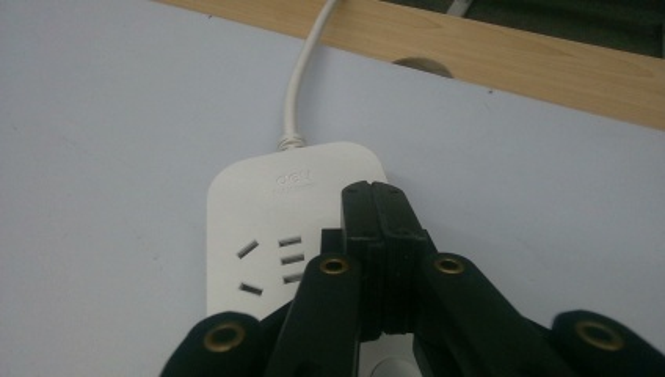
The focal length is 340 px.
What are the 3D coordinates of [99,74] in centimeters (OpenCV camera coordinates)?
(-14.6, -7.1, 21.2)

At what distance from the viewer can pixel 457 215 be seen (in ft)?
0.493

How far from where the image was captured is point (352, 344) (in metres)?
0.052

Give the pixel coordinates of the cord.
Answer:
(297, 80)

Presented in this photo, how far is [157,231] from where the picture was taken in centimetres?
15.2

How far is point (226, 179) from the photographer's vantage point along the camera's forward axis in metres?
0.127

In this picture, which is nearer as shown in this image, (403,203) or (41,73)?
(403,203)

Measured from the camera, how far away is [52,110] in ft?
0.647

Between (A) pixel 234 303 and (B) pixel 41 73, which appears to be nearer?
(A) pixel 234 303

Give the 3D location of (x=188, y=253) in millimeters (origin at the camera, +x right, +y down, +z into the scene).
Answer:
(-61, 28, 145)

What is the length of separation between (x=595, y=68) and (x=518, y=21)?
136.7 centimetres

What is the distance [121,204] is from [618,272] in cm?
21.7

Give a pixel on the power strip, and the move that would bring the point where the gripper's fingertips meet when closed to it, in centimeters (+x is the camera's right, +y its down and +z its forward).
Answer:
[267,212], offset (-3.1, 0.2, 0.6)

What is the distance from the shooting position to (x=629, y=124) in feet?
0.571

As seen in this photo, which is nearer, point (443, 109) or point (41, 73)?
point (443, 109)

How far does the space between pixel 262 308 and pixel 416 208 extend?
8.6 cm

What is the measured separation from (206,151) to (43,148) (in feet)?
0.298

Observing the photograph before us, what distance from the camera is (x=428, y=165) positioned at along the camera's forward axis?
6.49 inches

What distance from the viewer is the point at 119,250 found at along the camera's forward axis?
0.148 meters
